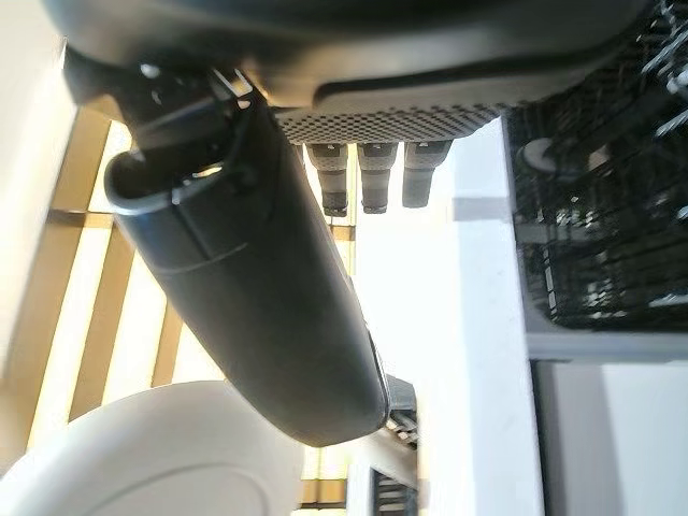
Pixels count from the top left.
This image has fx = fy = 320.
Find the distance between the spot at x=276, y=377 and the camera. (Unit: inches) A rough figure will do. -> about 3 inches
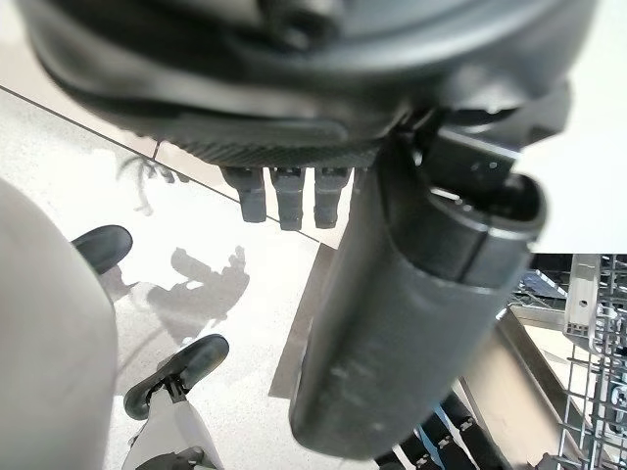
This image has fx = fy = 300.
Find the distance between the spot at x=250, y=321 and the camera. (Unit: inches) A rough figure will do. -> about 28 inches
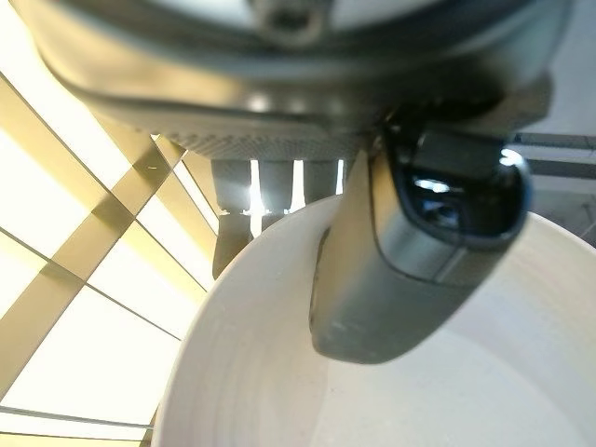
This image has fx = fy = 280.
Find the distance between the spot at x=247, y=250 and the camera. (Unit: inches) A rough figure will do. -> about 4 inches
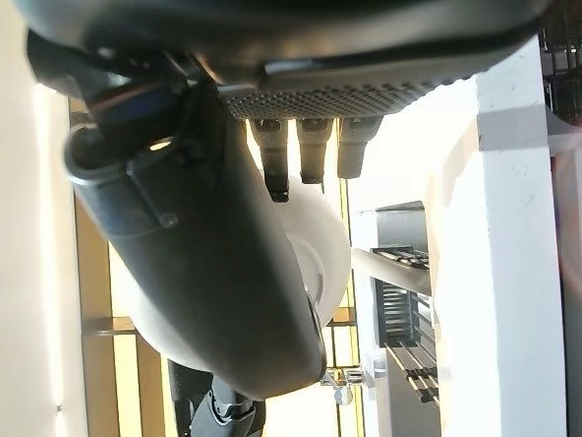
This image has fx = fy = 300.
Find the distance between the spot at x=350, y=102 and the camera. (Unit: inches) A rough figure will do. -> about 3 inches
